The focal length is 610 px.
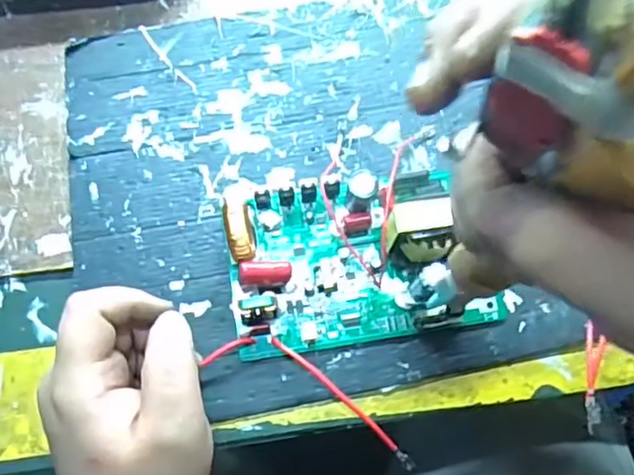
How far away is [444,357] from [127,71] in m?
0.258

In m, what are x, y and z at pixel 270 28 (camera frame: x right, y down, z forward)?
(-0.030, -0.136, 0.394)

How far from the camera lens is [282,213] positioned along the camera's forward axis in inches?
13.94

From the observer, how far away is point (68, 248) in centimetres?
34.8

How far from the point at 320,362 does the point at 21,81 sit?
253mm

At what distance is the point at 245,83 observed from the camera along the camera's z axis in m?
0.382

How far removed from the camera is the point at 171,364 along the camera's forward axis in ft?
0.821

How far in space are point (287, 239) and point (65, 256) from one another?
127 mm

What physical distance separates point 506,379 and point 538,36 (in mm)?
256

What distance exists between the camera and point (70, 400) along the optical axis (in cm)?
24.7

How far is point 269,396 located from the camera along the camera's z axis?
0.329 meters

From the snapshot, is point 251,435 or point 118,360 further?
point 251,435

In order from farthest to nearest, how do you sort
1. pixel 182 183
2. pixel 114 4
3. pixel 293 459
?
pixel 293 459 → pixel 114 4 → pixel 182 183

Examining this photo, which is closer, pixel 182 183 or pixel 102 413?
pixel 102 413

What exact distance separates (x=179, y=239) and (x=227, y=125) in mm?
78

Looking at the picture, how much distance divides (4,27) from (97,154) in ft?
0.372

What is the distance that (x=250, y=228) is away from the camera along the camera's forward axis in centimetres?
34.9

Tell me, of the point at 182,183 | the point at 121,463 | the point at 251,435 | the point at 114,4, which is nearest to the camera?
the point at 121,463

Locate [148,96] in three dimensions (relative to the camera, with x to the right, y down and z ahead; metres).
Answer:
(-0.104, -0.087, 0.375)

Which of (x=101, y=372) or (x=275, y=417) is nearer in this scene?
(x=101, y=372)

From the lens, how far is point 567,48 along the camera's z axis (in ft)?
0.381

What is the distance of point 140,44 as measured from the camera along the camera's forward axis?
38.7cm

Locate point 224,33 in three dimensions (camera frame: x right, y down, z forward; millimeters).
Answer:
(-60, -132, 392)
